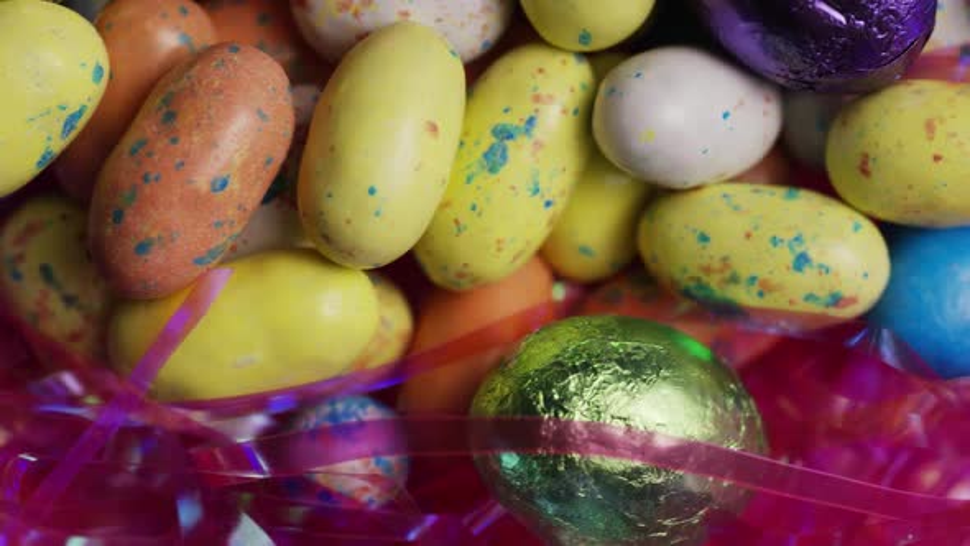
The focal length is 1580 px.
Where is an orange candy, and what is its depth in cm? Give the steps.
Pixel: (467, 321)
Edges: (405, 410), (538, 259)
Size in the image = √((538 − 405)² + (410 − 259)²) = 201 px
True size ≈ 2.0 cm
Distance from the camera = focal length × true size ÷ size in the image = 1580 × 2.0 ÷ 201 = 15.7 cm
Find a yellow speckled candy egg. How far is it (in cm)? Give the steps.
Pixel: (257, 329)
Edges: (112, 362), (375, 303)
Size in the image = √((375 − 112)² + (362 − 303)²) = 270 px
True size ≈ 2.5 cm
Distance from the camera = focal length × true size ÷ size in the image = 1580 × 2.5 ÷ 270 = 14.6 cm
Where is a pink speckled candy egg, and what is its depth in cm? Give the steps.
Pixel: (684, 117)
Edges: (594, 112), (780, 124)
Size in the image = √((780 − 594)² + (124 − 112)²) = 186 px
True size ≈ 1.8 cm
Distance from the camera = focal length × true size ÷ size in the image = 1580 × 1.8 ÷ 186 = 15.3 cm
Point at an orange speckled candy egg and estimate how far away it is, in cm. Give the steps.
Pixel: (189, 170)
Edges: (117, 288), (265, 55)
Size in the image = √((265 − 117)² + (288 − 55)²) = 276 px
True size ≈ 2.5 cm
Distance from the camera = focal length × true size ÷ size in the image = 1580 × 2.5 ÷ 276 = 14.3 cm
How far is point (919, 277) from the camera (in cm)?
15.3
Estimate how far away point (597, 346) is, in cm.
14.6
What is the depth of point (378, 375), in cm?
15.6
